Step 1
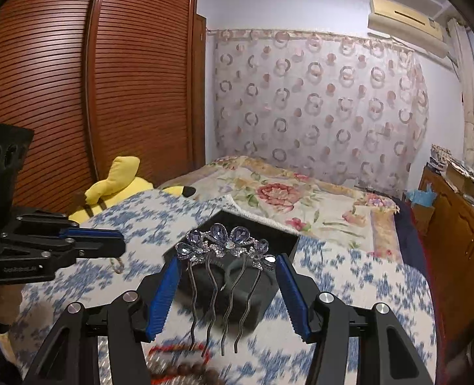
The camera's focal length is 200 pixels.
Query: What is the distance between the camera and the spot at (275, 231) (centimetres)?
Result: Around 27.3 centimeters.
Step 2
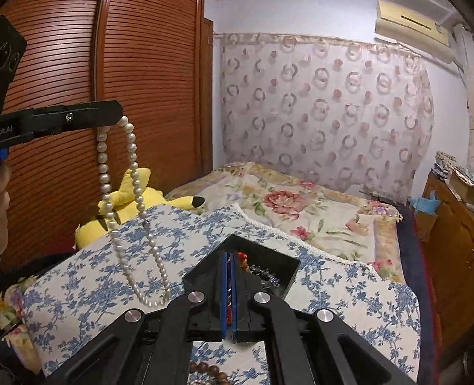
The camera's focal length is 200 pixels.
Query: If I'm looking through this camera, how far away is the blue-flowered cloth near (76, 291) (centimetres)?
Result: Depth: 24.5 centimeters.
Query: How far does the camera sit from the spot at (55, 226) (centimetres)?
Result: Somewhere near 60.6 centimeters.
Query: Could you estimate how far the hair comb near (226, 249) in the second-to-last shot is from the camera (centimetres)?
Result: 11.4 centimeters or so.
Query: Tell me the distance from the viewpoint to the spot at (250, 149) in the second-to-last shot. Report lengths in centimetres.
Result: Its depth is about 222.7 centimeters.
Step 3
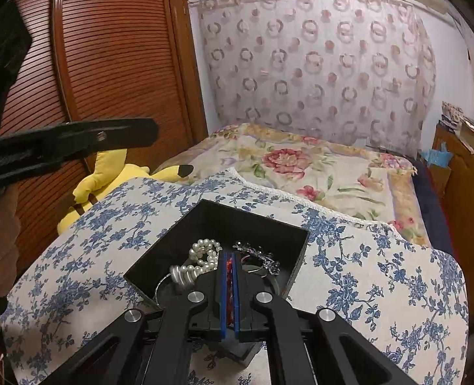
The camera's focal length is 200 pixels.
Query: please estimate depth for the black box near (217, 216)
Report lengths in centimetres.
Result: About 22.9 centimeters.
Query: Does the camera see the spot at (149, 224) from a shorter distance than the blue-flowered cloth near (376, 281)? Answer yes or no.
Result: No
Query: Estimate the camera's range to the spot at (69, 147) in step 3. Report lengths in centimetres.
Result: 6.4 centimeters or so.
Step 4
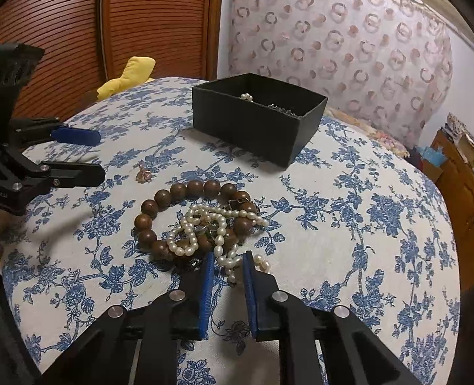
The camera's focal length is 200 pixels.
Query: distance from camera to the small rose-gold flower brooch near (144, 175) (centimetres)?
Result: I'd estimate 17.3 centimeters.
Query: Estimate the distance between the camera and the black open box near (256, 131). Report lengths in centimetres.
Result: About 19.3 centimeters from the camera.
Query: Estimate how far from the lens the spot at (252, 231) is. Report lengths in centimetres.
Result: About 13.4 centimeters.
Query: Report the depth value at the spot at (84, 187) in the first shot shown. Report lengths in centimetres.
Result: The camera is 74.0 centimeters from the spot at (84, 187) in the first shot shown.
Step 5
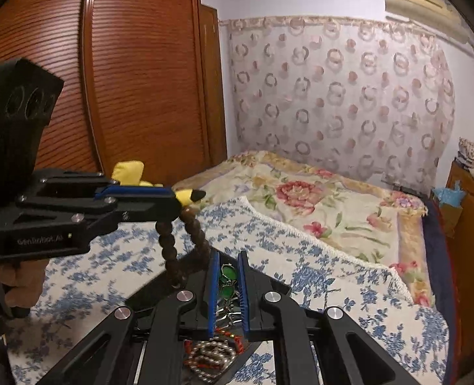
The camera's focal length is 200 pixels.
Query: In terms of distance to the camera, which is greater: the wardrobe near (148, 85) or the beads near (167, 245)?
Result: The wardrobe is deeper.
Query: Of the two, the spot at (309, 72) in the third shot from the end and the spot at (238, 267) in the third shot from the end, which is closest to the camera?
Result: The spot at (238, 267) in the third shot from the end, by the look of it.
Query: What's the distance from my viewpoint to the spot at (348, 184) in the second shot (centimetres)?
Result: The depth is 187.2 centimeters.
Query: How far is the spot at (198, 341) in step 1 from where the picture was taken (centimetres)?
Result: It's about 17.1 centimeters away.
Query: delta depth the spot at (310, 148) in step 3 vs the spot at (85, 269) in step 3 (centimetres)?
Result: Depth difference is 89.2 centimeters.
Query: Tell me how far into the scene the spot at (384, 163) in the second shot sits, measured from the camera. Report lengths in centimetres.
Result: It's 158.1 centimeters away.
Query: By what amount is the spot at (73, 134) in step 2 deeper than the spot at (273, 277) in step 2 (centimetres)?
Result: The gap is 31.9 centimeters.
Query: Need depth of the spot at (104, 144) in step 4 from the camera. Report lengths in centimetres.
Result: Depth: 21.3 centimeters.
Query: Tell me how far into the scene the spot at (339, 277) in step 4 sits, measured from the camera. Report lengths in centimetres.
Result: About 12.4 centimeters from the camera.
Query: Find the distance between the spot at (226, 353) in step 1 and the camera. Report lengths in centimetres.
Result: Close to 16.0 centimeters.
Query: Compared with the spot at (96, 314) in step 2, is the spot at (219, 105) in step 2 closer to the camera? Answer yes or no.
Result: No
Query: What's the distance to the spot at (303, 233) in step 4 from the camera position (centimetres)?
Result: It's 14.9 centimeters away.
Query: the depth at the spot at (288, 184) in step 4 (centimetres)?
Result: Estimated at 18.6 centimeters.
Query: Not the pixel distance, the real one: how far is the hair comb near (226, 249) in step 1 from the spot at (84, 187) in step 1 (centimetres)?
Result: Close to 94.2 centimeters.
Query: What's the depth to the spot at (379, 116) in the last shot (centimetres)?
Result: Maybe 136.4 centimeters.
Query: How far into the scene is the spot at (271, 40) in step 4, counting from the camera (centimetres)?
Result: 161.1 centimeters.
